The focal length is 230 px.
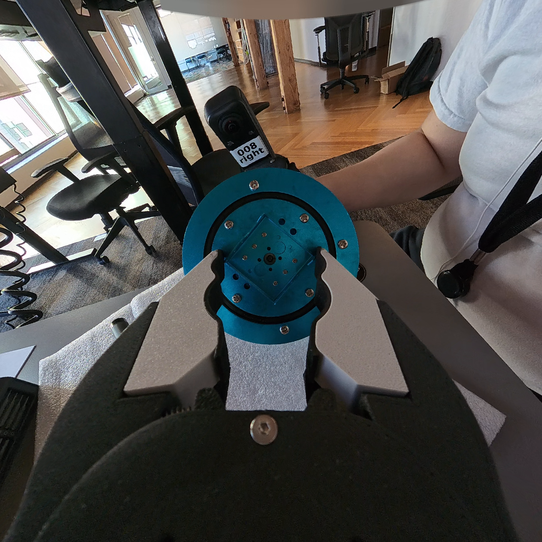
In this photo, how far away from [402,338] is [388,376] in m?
0.017

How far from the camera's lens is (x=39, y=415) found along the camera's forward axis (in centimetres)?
21.2

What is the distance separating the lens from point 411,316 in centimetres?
19.5

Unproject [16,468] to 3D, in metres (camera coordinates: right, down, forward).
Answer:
(-0.213, 0.166, 0.191)

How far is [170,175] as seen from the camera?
1.938 ft

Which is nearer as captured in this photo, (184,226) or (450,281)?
(450,281)

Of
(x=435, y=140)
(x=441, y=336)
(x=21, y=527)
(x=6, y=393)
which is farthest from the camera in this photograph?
(x=435, y=140)

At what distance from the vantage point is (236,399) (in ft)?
0.598

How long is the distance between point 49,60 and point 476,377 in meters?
1.276

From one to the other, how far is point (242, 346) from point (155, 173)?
1.744ft

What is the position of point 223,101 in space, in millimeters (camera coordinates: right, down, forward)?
(-46, -165, 221)

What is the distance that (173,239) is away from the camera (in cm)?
169.4

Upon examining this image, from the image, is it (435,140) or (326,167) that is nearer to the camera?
(435,140)

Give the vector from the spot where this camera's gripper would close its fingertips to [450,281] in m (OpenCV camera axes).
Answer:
(0.192, 0.026, 0.090)

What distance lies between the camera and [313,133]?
2.416m

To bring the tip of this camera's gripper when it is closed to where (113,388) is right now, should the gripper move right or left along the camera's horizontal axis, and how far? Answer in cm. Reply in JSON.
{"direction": "left", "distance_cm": 4.2}

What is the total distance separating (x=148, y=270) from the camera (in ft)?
4.961

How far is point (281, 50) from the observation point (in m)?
2.648

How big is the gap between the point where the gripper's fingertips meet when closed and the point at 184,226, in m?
0.591

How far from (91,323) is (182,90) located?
4.696 ft

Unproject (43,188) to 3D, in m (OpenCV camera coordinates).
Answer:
(-3.454, -1.247, 3.458)

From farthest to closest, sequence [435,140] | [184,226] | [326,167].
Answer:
1. [326,167]
2. [184,226]
3. [435,140]

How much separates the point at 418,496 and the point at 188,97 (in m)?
1.642

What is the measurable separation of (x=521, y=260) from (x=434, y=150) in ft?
0.573

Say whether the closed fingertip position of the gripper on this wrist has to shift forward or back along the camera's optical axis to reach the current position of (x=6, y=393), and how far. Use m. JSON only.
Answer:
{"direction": "forward", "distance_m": 0.055}

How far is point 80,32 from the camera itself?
389 millimetres

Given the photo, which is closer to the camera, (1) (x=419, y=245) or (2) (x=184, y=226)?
(1) (x=419, y=245)
